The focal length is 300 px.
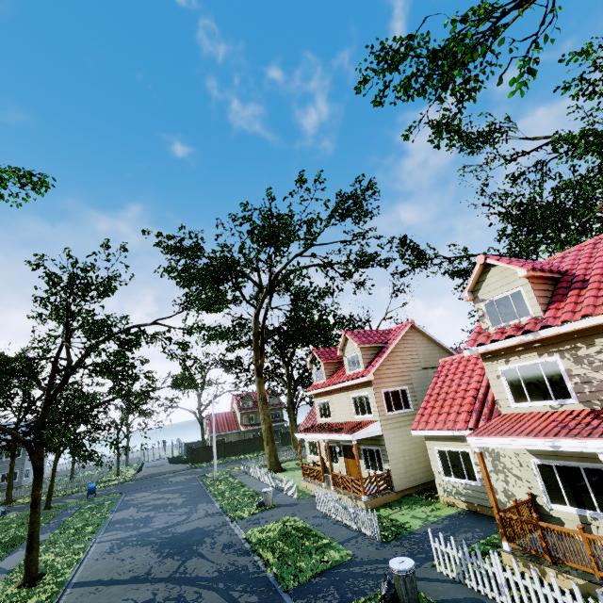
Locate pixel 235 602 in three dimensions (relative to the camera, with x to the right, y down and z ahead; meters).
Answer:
(-2.05, 9.27, 9.29)

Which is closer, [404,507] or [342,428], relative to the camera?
[404,507]

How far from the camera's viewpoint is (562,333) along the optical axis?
9047 millimetres

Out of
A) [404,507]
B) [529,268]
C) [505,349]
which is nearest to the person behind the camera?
[529,268]

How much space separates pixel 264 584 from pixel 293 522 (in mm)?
4927

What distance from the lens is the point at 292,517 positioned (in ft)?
51.3

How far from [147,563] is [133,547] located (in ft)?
9.61

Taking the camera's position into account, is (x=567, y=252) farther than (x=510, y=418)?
Yes

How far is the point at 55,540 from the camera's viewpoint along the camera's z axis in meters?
17.6

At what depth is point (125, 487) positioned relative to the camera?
32938mm

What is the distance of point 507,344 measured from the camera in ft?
33.4

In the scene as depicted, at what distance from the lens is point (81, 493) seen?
110 ft

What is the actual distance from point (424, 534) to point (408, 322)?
11711 mm

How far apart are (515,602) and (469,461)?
19.4 ft

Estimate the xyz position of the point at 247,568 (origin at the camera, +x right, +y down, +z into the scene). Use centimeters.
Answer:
(-203, 1001, 1130)

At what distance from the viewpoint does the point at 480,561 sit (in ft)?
25.9

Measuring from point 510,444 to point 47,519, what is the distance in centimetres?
3172

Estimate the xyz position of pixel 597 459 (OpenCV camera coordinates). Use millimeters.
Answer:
(8269, 4404, 8414)

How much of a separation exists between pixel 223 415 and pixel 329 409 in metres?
38.9

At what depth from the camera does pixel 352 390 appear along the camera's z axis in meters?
19.3

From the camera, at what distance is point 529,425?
8891mm

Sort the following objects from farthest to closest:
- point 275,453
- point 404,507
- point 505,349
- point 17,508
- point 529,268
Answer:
point 17,508 → point 275,453 → point 404,507 → point 505,349 → point 529,268

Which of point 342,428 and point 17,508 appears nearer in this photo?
point 342,428
